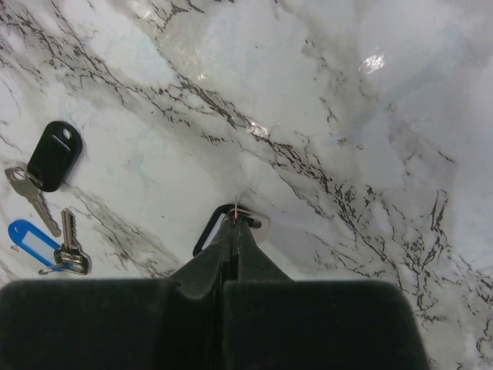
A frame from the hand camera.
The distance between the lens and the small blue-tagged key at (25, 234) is 21 cm.
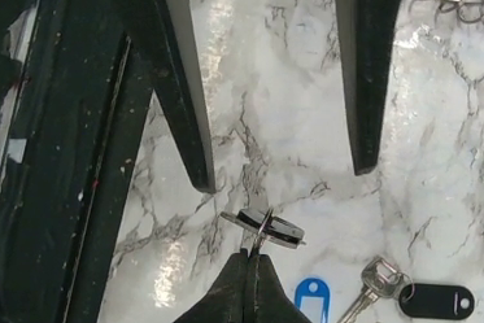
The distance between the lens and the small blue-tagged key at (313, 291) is 33 cm.
